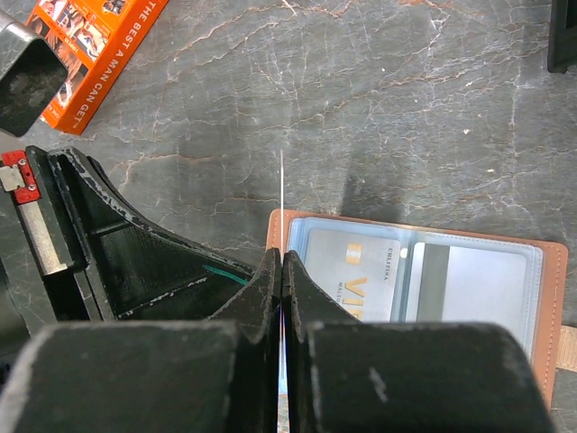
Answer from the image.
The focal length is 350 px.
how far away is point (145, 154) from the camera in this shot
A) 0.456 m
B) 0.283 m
B
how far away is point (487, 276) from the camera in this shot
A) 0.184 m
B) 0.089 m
A
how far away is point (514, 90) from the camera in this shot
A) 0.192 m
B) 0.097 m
A
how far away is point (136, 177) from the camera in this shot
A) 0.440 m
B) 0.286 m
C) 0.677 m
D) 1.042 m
B
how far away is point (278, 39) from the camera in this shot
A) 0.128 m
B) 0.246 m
B
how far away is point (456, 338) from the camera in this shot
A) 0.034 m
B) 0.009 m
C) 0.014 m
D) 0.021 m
A
